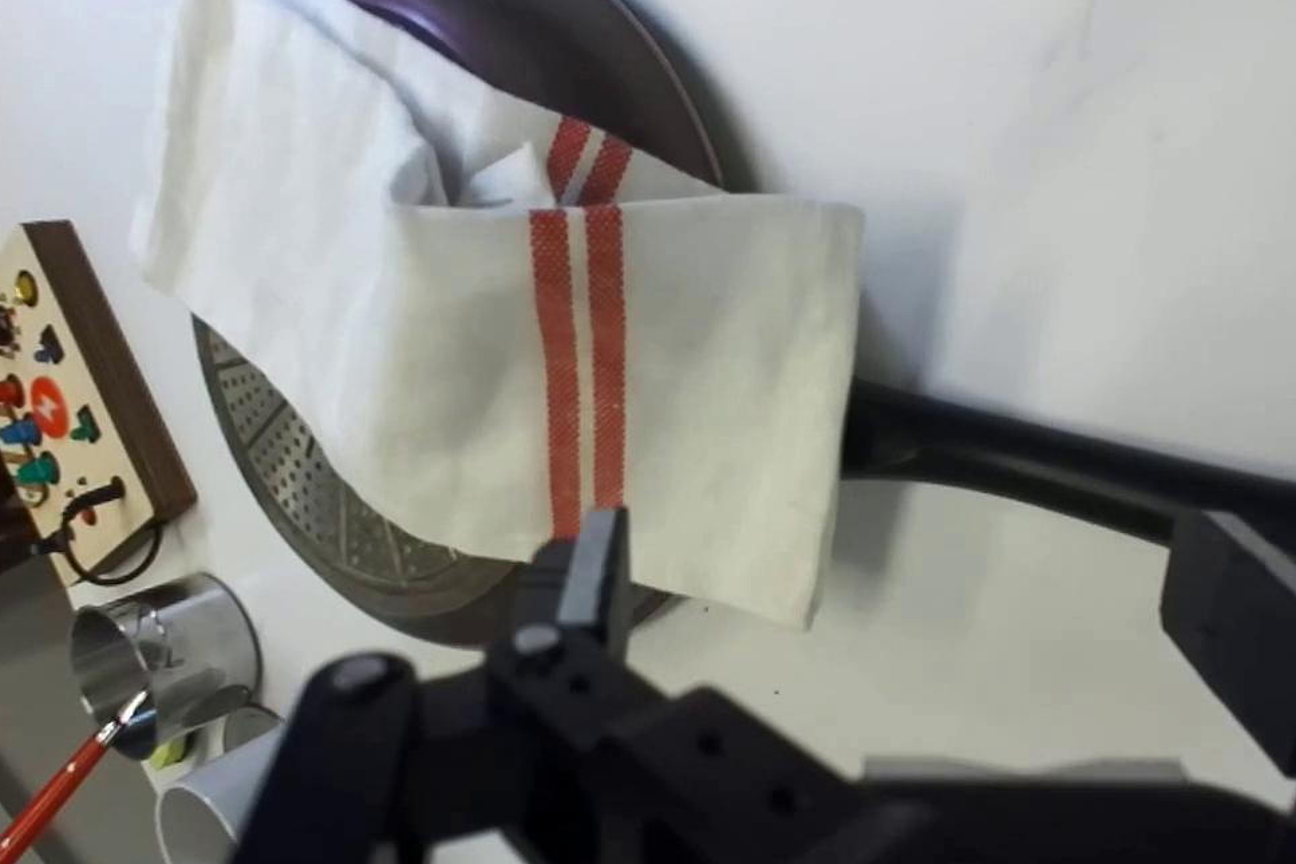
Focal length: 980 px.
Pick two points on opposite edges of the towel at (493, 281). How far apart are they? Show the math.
Real size ≈ 15.1 cm
Edges: (390, 522), (563, 121)
Apparent size = √((563 − 390)² + (522 − 121)²) = 437 px
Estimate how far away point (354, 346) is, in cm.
32.6
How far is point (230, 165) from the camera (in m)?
0.39
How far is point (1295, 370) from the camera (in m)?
0.27
